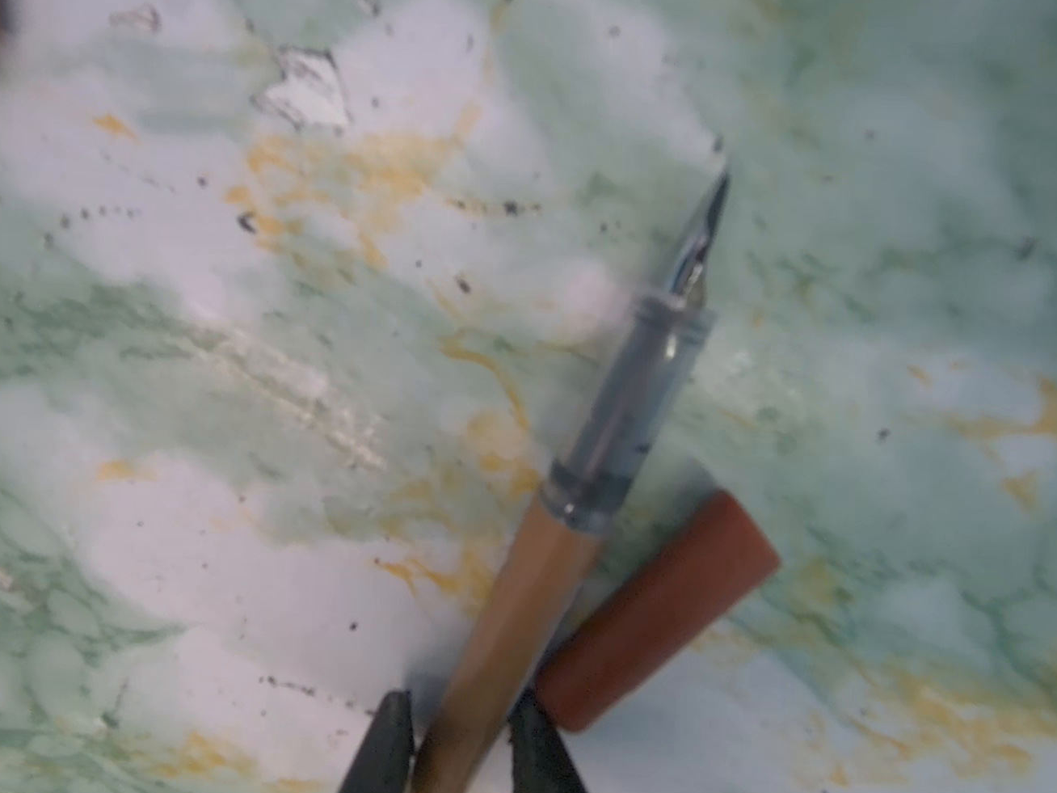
**Question:** how long is the thing, the brown cap at pixel (714,559)
**Answer:** Probably 1.7 inches.

**Question:** What's the depth to the brown cap at pixel (714,559)?
**Answer:** Its depth is about 3.0 inches.

**Question:** How much distance lies between the brown pen at pixel (569,519) and the brown cap at pixel (714,559), point to point?
**Answer:** It comes to 0.9 inches.

